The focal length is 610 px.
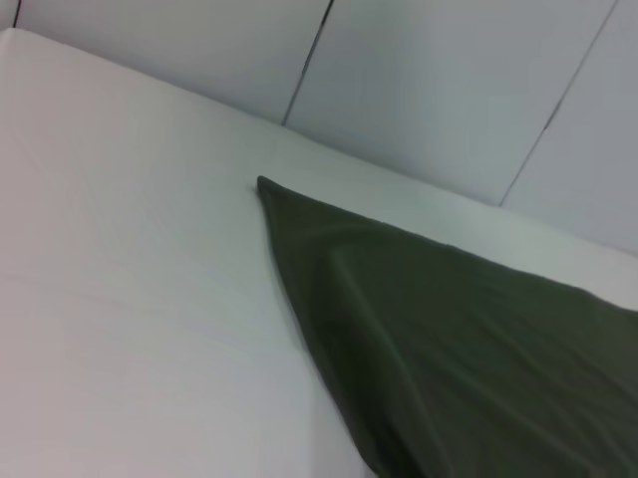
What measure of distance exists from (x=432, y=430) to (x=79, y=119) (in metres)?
0.45

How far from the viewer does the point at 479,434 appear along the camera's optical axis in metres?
0.38

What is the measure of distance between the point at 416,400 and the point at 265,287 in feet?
0.44

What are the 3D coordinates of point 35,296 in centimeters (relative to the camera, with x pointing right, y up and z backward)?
(-14.9, -2.9, -32.9)

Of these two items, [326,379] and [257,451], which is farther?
[326,379]

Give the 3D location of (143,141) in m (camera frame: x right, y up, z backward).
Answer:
(-0.172, 0.103, -0.620)

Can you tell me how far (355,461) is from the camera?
1.013 feet

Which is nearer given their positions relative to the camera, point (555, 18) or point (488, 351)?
point (488, 351)

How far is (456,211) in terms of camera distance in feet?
2.88

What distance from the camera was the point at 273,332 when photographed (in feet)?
1.28

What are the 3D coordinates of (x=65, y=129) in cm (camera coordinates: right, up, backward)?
(-22.8, 10.5, -56.5)

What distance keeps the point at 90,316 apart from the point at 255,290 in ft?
0.42

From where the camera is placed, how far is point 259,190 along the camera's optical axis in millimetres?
617

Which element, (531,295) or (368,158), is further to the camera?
(368,158)

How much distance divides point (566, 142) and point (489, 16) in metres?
0.25

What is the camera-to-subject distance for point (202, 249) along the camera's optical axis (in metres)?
0.46

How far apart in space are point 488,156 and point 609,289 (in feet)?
0.92

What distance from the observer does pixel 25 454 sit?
23.9cm

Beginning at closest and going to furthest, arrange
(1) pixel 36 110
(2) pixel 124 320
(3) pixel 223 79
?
(2) pixel 124 320, (1) pixel 36 110, (3) pixel 223 79

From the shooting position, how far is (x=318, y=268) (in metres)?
0.51

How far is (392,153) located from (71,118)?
20.23 inches

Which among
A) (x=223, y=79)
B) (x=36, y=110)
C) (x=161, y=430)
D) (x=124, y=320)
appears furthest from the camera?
(x=223, y=79)

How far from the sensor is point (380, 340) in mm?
434
